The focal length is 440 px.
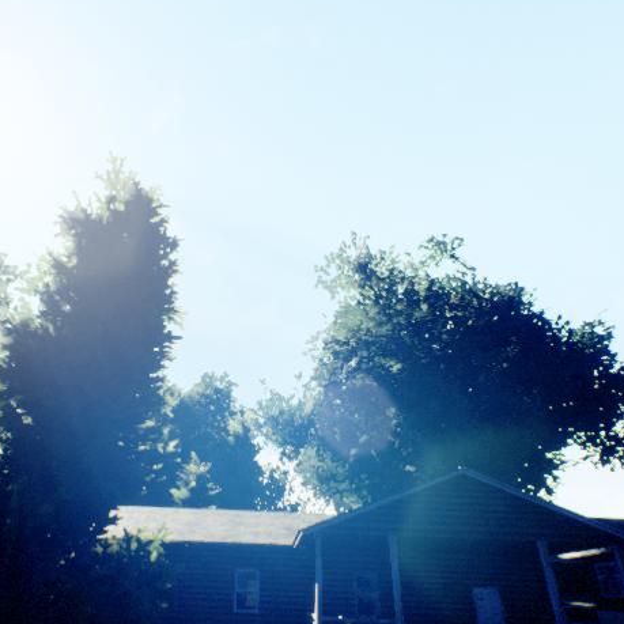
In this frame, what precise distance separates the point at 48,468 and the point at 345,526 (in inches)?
396

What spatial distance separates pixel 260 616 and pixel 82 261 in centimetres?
1537

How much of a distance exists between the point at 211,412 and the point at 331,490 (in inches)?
1795

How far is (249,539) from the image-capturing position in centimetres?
1733

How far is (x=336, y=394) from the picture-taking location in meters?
32.0

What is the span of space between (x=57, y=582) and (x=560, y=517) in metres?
15.6

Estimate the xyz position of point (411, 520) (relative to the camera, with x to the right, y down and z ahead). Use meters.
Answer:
(3.37, 7.19, 14.64)

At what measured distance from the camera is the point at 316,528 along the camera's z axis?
13.7 meters

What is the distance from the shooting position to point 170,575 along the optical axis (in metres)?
7.78

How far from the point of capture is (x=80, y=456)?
25.8 ft

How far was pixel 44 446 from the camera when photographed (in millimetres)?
8663

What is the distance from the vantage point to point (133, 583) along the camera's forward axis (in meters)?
6.65

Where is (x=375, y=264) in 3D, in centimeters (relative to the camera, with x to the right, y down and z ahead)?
(465, -334, 3370)

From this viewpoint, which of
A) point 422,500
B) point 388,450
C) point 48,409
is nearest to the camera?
point 48,409

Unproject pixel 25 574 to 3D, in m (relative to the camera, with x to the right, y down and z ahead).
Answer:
(-5.28, 4.85, 7.13)

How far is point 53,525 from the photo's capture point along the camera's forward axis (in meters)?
7.23

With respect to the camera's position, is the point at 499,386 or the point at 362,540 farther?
the point at 499,386

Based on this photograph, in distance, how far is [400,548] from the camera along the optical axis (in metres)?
17.8

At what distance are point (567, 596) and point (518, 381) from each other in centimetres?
2970

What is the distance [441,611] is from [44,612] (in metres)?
16.2

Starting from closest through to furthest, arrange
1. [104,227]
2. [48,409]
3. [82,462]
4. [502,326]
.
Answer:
1. [82,462]
2. [48,409]
3. [104,227]
4. [502,326]

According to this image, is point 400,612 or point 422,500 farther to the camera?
point 422,500

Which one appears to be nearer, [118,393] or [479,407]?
[118,393]
